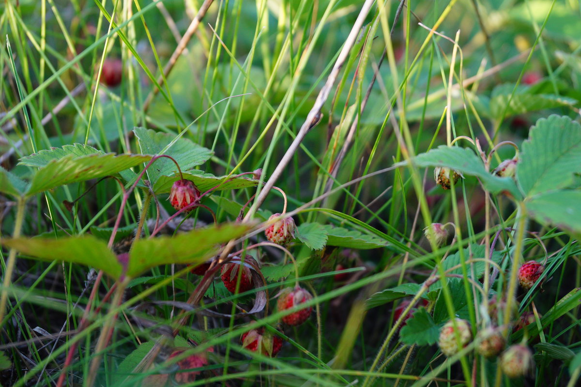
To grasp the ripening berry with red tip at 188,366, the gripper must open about 0.010 metres.
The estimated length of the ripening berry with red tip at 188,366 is 0.015 metres.
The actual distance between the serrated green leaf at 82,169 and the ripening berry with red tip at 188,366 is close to 0.069 metres.
